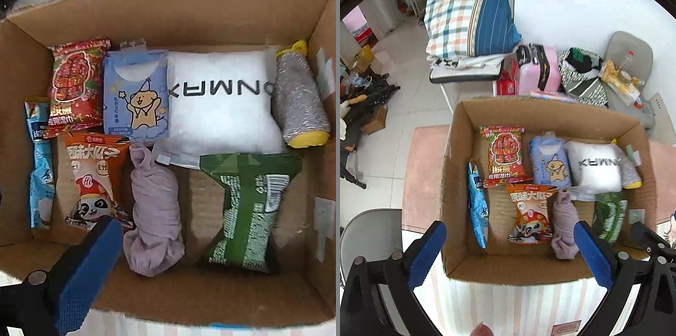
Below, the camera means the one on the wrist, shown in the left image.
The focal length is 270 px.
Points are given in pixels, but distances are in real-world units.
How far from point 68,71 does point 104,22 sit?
7.1cm

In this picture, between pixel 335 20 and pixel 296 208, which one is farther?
pixel 296 208

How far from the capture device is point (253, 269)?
21.9cm

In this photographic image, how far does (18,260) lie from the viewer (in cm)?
23.6

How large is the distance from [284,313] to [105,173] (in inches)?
7.28

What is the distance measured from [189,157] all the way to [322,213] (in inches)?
4.71

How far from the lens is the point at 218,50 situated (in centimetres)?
26.8

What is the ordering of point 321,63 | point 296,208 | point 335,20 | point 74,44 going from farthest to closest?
point 74,44 → point 296,208 → point 321,63 → point 335,20

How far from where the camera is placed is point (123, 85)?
266mm

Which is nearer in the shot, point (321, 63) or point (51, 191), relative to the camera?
point (321, 63)

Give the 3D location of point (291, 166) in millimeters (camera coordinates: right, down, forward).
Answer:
(96, 0, 201)

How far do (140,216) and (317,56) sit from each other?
0.215 meters

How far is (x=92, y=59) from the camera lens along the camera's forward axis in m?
0.277

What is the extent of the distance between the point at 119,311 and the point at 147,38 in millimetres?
257

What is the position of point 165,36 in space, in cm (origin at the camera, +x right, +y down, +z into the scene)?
(-0.8, -13.5, 26.5)

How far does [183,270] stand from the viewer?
0.250m

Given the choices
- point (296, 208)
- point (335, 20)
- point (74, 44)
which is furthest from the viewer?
point (74, 44)

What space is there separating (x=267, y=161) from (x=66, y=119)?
0.209m

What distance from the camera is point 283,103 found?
0.200 metres

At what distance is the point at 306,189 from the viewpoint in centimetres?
23.3

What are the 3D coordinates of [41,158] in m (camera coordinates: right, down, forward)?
(-0.151, -0.007, 0.300)

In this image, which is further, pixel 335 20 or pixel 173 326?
pixel 173 326

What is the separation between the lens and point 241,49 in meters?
0.261
